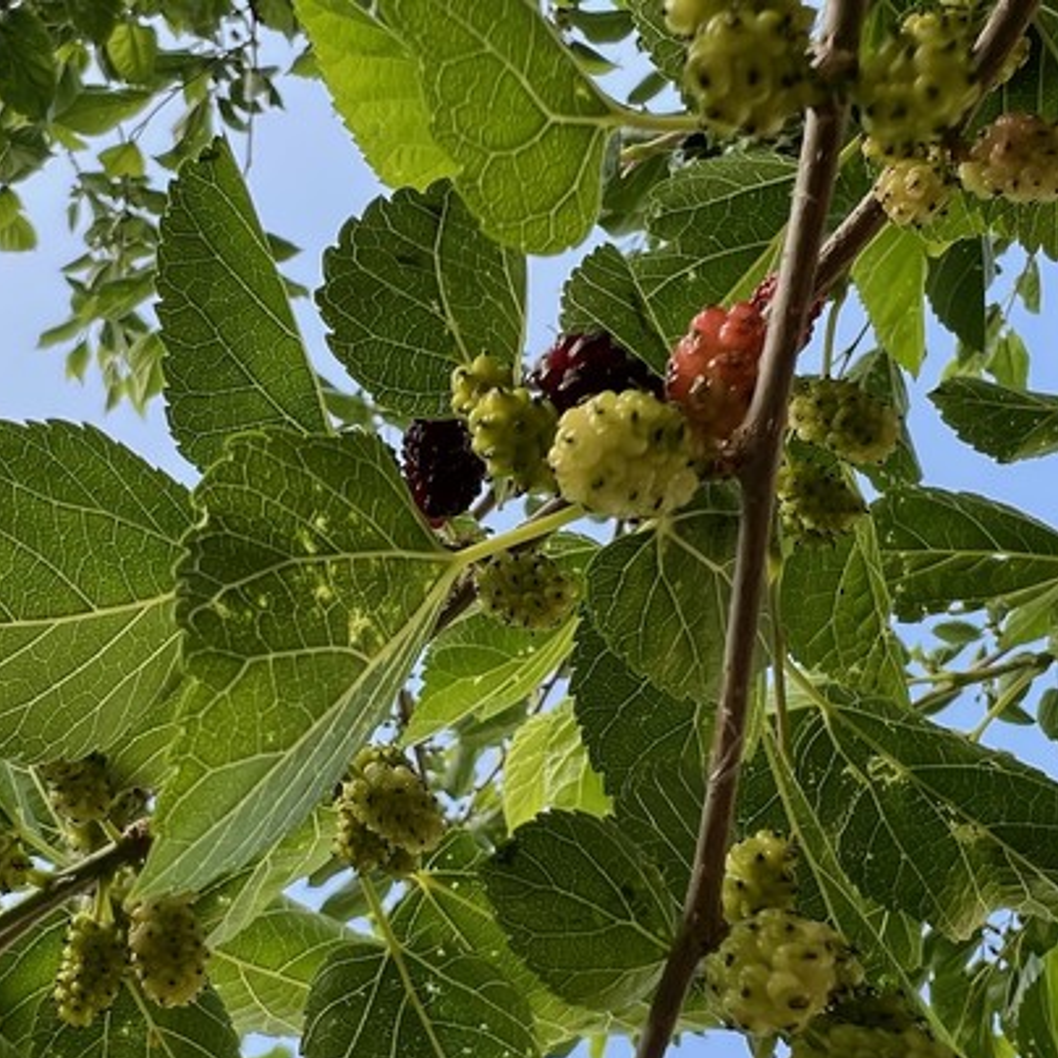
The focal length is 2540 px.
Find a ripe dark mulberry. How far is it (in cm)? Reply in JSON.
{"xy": [441, 467], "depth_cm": 34.8}
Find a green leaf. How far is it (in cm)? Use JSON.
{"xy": [286, 640], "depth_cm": 29.7}
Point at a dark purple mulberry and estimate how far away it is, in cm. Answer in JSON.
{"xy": [587, 370], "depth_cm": 32.1}
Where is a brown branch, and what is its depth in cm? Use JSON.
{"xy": [37, 902], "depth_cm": 35.9}
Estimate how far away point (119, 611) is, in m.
0.332
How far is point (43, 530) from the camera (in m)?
0.329
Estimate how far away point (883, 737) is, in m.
0.360
